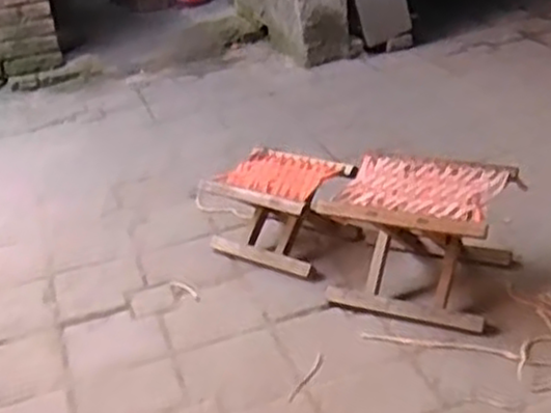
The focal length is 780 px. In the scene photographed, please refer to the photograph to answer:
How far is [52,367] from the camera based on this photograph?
1.553m

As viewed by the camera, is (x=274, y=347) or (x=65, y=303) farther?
(x=65, y=303)

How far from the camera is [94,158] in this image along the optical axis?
2490 millimetres

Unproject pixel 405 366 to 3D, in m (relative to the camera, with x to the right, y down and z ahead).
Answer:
(0.239, 0.295, 1.439)

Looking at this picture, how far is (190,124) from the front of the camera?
2.612m

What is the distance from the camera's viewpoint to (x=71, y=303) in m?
1.747

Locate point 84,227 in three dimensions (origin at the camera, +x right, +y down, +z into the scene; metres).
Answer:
(-0.500, 0.056, 2.026)

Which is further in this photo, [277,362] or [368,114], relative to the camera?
[368,114]

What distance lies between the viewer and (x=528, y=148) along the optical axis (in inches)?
92.97

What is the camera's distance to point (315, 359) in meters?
1.483

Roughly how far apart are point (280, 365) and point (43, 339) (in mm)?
538

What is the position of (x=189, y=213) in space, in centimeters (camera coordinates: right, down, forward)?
(-23.0, 1.8, 207.6)

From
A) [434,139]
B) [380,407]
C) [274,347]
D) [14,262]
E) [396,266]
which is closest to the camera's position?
[380,407]

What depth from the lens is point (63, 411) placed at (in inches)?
55.97

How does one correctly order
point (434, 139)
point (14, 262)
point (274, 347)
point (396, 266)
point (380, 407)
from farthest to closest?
point (434, 139), point (14, 262), point (396, 266), point (274, 347), point (380, 407)

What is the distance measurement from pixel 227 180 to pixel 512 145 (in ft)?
3.448

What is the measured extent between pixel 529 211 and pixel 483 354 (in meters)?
0.562

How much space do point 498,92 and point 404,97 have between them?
1.140 feet

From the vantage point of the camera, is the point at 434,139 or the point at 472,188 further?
the point at 434,139

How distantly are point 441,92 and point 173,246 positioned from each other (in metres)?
1.344

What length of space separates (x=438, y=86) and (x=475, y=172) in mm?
1361

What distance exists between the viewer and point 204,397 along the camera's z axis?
1.420 meters

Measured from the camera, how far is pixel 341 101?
2.692 metres
